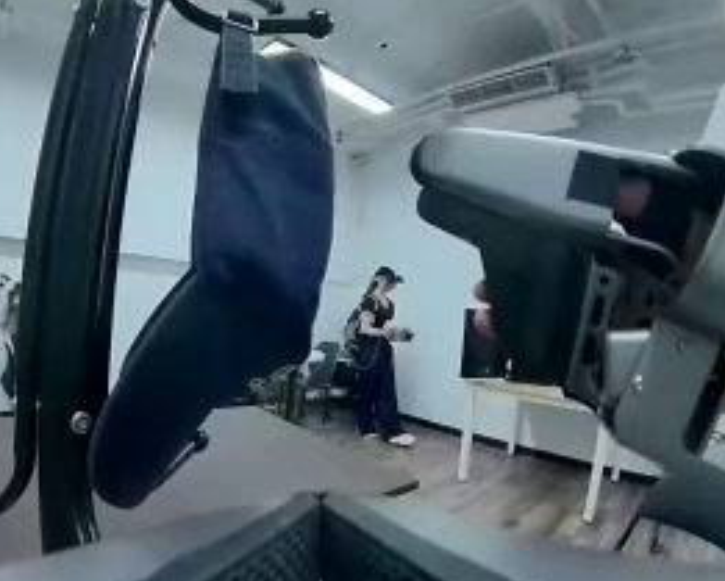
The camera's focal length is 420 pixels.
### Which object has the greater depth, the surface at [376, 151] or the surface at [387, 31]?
Looks like the surface at [376, 151].

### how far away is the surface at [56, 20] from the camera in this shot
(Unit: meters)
I'd estimate 2.30 meters.

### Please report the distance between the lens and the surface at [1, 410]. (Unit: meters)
It's roughly 2.61 meters from the lens.

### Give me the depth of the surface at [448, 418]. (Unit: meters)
It's roughly 4.01 meters from the lens.

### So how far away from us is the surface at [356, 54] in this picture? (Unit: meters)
Depth: 3.39 meters.

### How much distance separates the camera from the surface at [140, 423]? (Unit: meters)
About 0.18 meters.

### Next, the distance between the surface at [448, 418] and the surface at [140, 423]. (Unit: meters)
Close to 4.13 meters.

